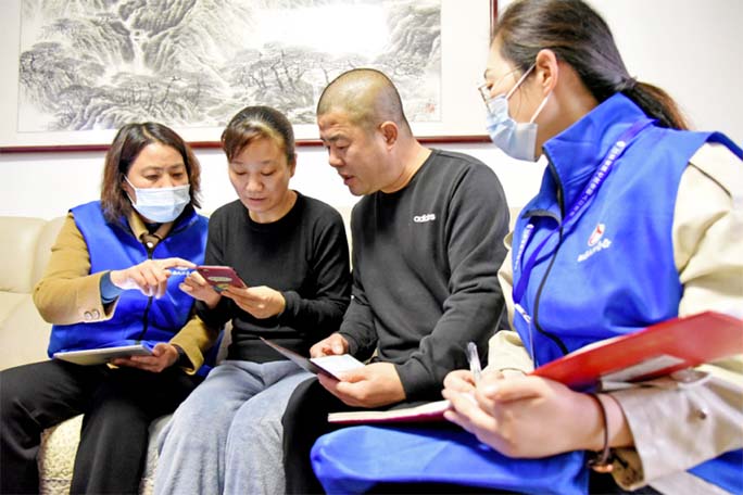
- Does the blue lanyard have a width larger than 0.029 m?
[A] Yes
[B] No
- B
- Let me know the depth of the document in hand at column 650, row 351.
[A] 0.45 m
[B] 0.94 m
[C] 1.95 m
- B
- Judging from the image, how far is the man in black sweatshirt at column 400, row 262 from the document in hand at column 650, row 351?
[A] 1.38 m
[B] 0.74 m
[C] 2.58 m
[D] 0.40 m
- B
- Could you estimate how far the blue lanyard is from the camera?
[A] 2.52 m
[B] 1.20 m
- B
